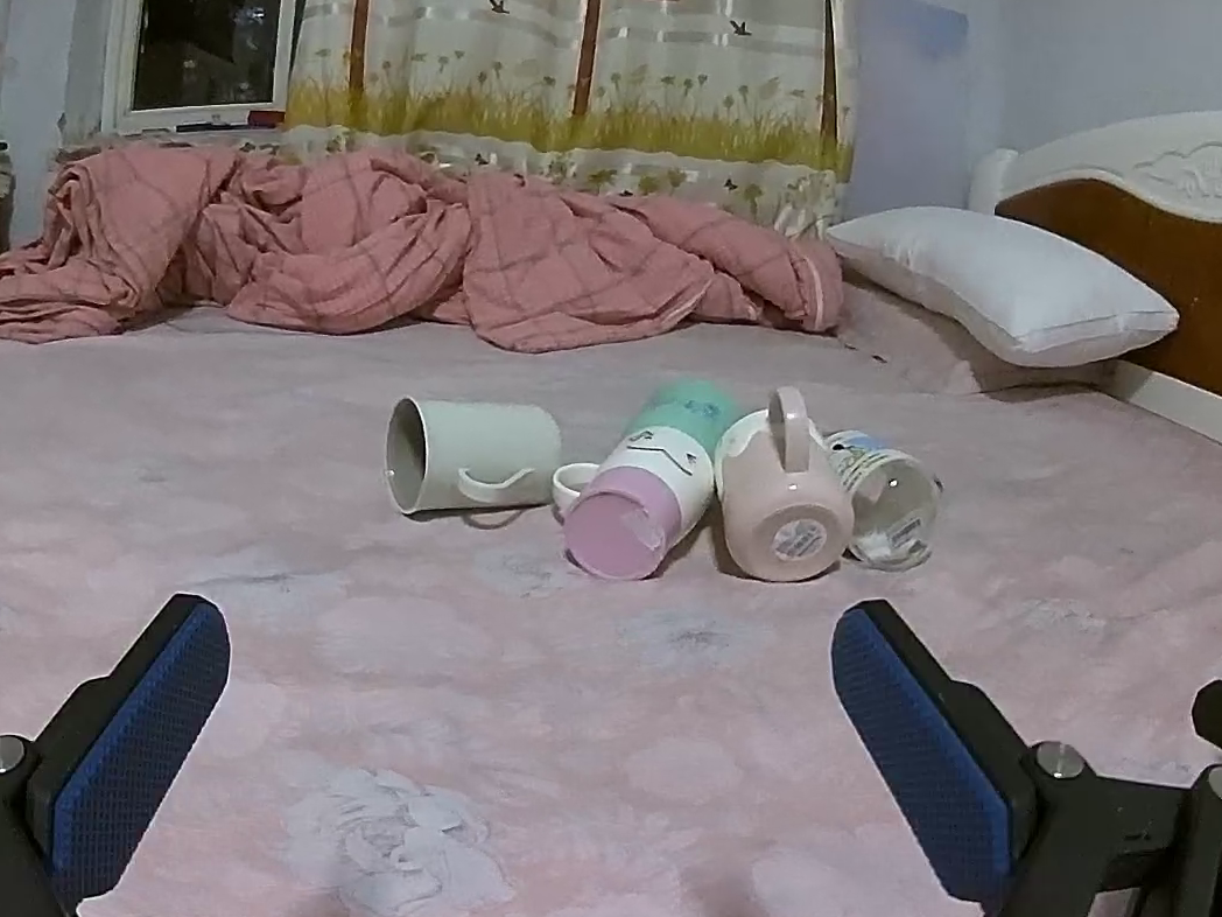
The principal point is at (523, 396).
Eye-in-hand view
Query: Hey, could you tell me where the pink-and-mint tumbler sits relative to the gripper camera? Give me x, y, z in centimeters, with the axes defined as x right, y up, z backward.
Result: (7.3, -6.2, -42.5)
